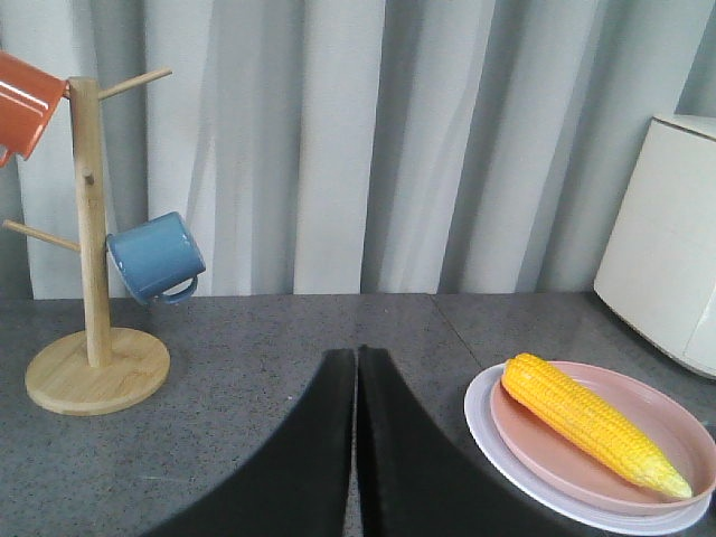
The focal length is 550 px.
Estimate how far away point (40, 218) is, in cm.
62.4
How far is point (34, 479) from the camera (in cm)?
43.9
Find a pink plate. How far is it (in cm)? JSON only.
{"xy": [550, 455], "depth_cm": 50.7}
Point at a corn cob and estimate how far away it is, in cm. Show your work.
Position in the image: (557, 399)
Edges: (583, 450), (613, 407)
Apparent span = √((613 - 583)² + (450 - 407)²) = 52 px
True span ≈ 4.8 cm
Depth = focal length · true span / apparent span = 550 · 4.8 / 52 = 50.8 cm
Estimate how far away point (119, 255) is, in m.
0.49
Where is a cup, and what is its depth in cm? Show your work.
Position in the image: (158, 256)
Edges: (122, 277), (196, 246)
Apparent span = √((196 - 122)² + (277 - 246)²) = 80 px
True span ≈ 7.0 cm
Depth = focal length · true span / apparent span = 550 · 7.0 / 80 = 48.1 cm
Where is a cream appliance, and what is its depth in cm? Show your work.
Position in the image: (657, 269)
Edges: (655, 118), (655, 345)
Apparent span = 345 - 118 = 227 px
True span ≈ 30.9 cm
Depth = focal length · true span / apparent span = 550 · 30.9 / 227 = 74.9 cm
